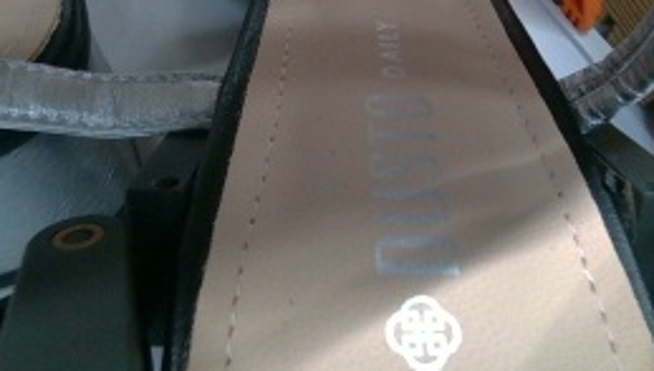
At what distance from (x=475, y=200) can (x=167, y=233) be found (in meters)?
0.041

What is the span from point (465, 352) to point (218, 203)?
3.5 centimetres

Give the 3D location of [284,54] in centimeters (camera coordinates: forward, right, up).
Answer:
(8.9, -0.7, 2.2)

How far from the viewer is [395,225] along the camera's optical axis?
6.8cm

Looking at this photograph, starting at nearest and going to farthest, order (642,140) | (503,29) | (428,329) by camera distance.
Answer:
(428,329) → (503,29) → (642,140)

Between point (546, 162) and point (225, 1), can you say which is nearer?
point (546, 162)

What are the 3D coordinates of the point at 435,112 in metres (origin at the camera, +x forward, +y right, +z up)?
(0.080, 0.016, 0.011)

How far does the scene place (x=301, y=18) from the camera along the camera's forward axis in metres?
0.095

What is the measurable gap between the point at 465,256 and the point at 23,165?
71 millimetres

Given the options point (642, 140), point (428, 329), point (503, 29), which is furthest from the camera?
point (642, 140)

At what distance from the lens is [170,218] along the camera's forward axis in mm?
76

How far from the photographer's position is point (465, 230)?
67 mm

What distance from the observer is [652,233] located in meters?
0.074

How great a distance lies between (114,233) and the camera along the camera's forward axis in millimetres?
71

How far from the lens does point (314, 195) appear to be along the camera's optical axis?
71 millimetres

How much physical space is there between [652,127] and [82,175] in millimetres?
158

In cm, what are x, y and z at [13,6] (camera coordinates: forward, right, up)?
(8.7, -5.0, 2.9)

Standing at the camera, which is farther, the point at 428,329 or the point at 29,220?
the point at 29,220

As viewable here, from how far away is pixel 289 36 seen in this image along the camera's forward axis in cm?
9.2

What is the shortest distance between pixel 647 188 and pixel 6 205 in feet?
0.334

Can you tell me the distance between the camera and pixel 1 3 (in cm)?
8.8

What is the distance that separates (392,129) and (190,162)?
0.030 metres
